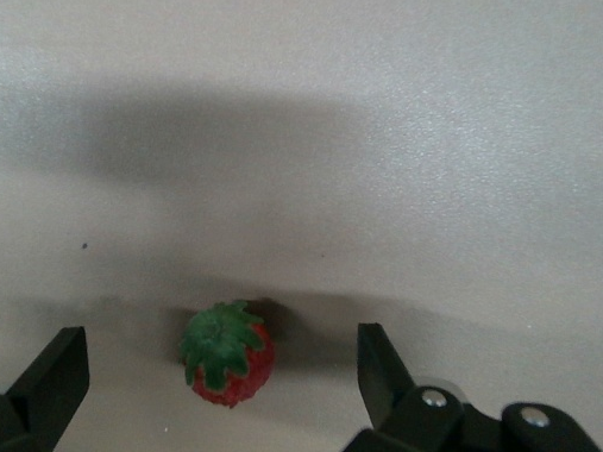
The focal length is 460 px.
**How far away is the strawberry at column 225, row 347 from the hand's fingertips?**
Something like 20 millimetres.

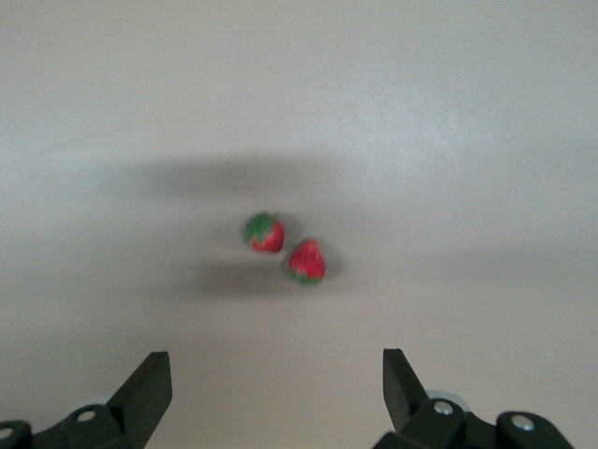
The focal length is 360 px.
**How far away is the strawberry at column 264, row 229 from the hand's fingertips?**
Something like 133 millimetres.

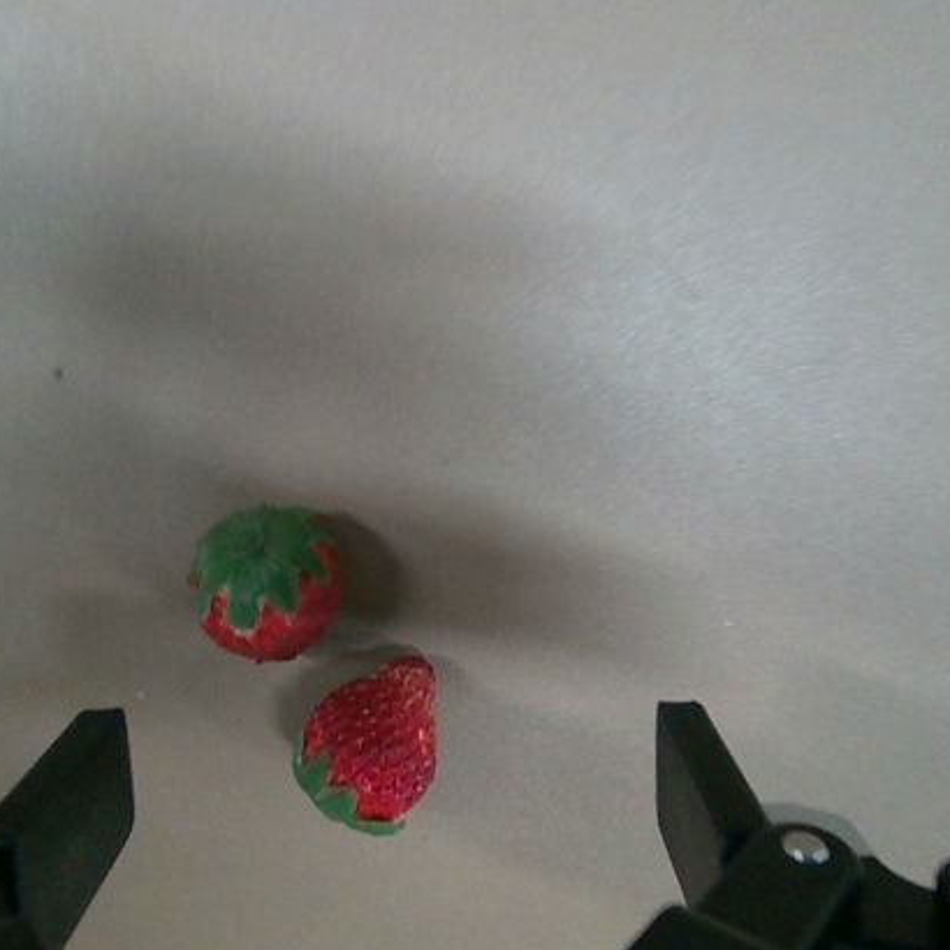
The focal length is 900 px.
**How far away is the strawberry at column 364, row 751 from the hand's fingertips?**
Something like 24 millimetres.

